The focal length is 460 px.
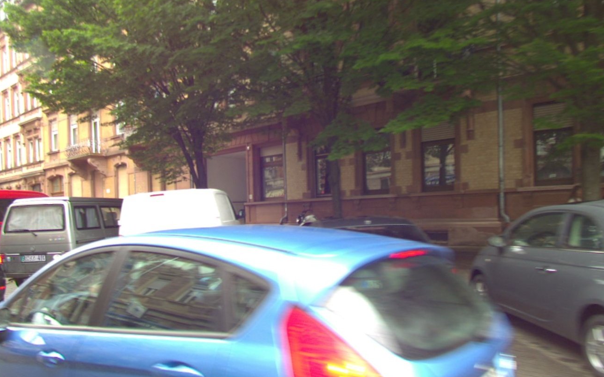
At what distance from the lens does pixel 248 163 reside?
22972 millimetres

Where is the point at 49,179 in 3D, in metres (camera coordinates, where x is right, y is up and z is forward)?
(-17.07, 0.58, 30.13)

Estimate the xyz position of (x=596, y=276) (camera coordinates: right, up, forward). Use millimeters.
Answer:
(2561, -761, 4245)

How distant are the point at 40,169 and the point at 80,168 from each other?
20.4 ft

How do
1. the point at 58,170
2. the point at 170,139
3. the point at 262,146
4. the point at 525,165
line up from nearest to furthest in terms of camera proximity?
the point at 525,165, the point at 170,139, the point at 262,146, the point at 58,170

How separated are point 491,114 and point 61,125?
2599 centimetres

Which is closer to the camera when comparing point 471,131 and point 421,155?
point 471,131

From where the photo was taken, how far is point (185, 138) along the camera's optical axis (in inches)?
655

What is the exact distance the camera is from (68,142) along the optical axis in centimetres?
2832

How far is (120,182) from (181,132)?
42.1 ft

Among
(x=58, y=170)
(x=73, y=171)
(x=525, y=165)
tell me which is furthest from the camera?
(x=58, y=170)

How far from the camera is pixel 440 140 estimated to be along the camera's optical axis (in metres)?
14.0

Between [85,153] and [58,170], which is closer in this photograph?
[85,153]

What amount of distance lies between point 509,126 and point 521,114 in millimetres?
368

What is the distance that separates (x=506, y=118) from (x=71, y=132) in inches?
1004

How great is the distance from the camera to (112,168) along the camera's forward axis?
984 inches

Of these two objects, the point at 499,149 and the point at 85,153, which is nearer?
the point at 499,149

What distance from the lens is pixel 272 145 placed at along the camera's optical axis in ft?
59.1

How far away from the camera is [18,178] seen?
106 feet

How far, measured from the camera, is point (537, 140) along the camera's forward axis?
1272cm

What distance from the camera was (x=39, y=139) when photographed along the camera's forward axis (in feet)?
100

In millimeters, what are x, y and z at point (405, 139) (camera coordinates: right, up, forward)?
(3095, 1403, 14394)

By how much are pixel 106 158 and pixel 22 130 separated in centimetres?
1168
